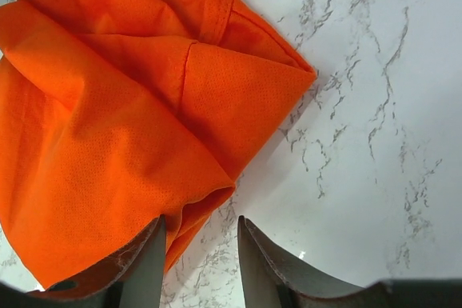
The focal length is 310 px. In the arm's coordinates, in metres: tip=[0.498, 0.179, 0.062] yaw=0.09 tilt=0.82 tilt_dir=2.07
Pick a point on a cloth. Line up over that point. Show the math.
Cloth: at (123, 110)
Spot straight below the gripper: (232, 207)
Offset right in the picture: about -0.045 m
Offset up in the picture: about 0.056 m
Picture right, in the arm's axes = (cos(yaw), sin(yaw)) = (cos(0.09), sin(0.09)) = (0.996, 0.090)
Picture up, in the arm's axes = (-sin(yaw), cos(yaw)) = (-0.090, 0.996)
Move = offset right * picture right + offset up * picture up = -0.045 * (0.996, 0.090) + 0.056 * (-0.090, 0.996) = (-0.050, 0.052) m
Goal = tip + move = (0.498, 0.179) + (-0.050, 0.052) = (0.448, 0.231) m
Length of the move = sqrt((-0.050)^2 + 0.052^2) = 0.072 m
Lined up before the move (within 0.02 m)? 0.072 >= 0.02, so no
